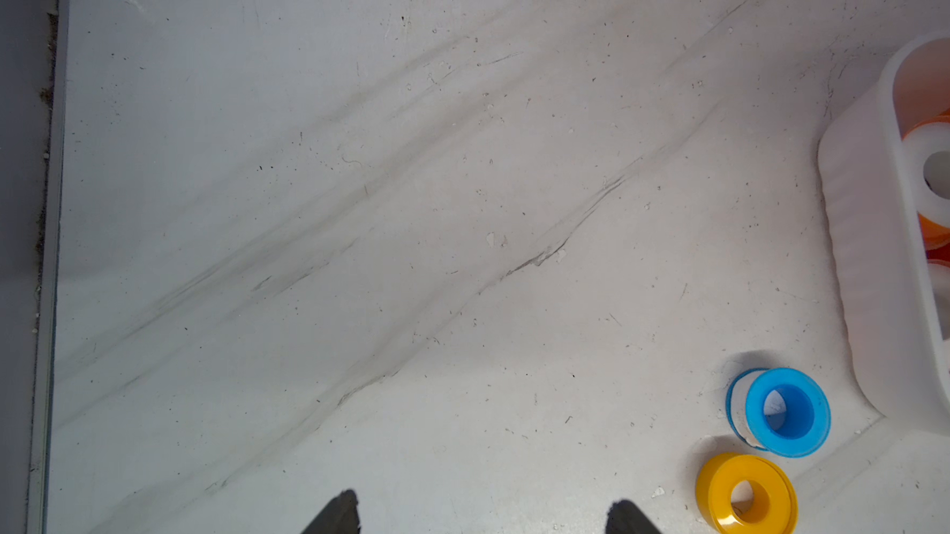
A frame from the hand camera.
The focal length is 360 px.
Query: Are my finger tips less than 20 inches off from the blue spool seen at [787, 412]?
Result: Yes.
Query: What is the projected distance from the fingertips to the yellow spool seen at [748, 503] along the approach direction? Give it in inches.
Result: 4.1 inches.
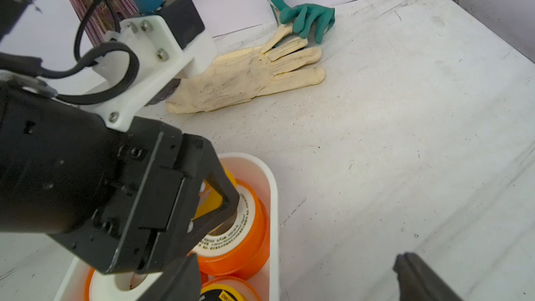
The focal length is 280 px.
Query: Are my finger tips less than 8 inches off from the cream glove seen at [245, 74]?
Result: No.
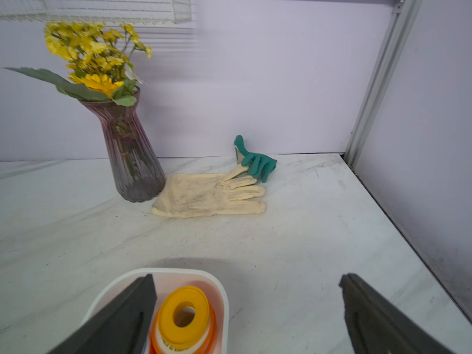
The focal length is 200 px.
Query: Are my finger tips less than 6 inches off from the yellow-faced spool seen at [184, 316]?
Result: No.
